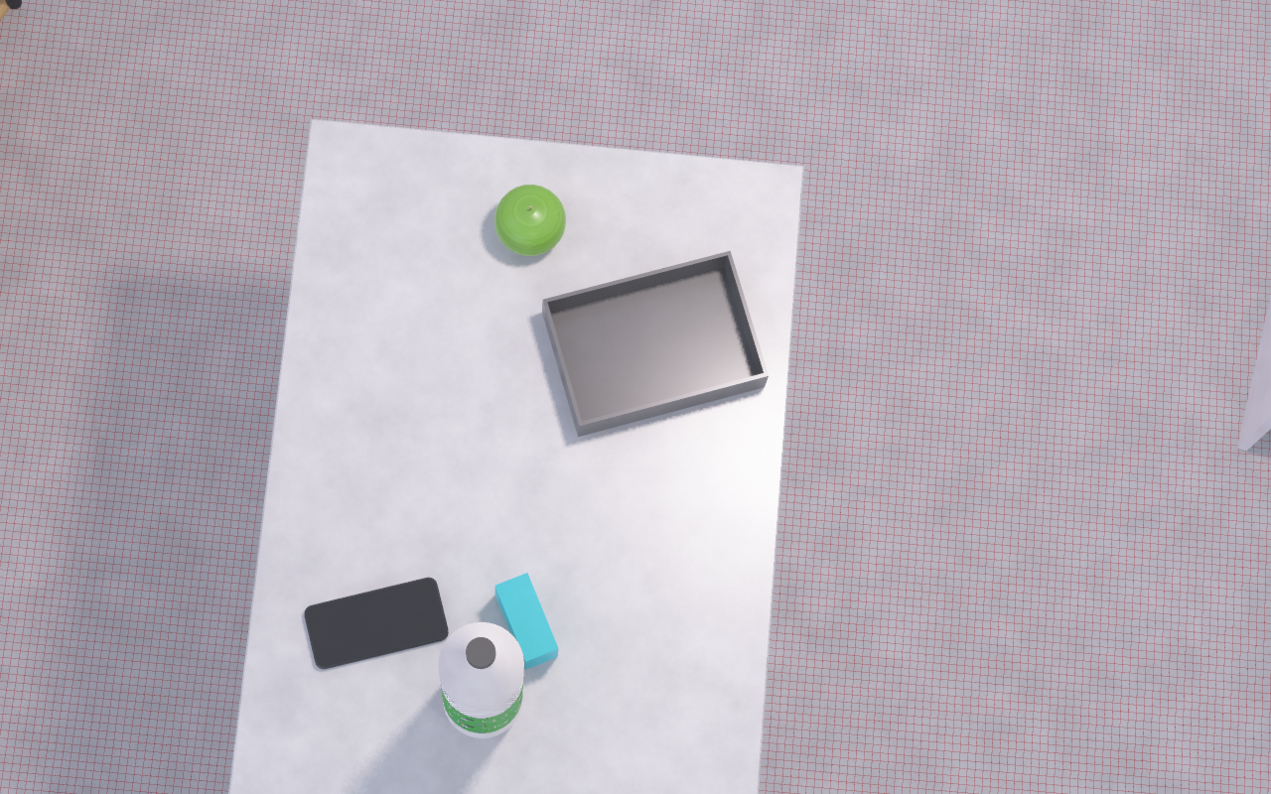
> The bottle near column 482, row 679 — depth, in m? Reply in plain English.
2.82 m.
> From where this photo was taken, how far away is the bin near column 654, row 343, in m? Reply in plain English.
The depth is 3.20 m.
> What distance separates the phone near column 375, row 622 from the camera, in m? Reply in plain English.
The depth is 3.09 m.
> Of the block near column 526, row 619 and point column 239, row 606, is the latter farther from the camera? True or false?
True
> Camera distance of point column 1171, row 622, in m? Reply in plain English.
The depth is 3.83 m.
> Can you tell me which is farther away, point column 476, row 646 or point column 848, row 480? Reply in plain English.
Point column 848, row 480, I'd say.
